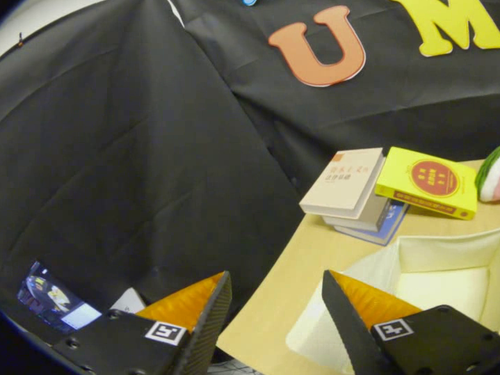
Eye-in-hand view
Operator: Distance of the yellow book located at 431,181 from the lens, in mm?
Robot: Approx. 410 mm.
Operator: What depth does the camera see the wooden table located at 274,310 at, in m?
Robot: Approx. 0.46 m.
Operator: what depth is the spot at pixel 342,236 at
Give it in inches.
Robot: Approx. 22 in.
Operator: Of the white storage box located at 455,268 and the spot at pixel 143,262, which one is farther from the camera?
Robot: The spot at pixel 143,262.
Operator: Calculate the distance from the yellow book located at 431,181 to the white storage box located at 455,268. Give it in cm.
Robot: Approx. 26 cm.
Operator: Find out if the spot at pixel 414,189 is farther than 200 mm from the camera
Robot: Yes.
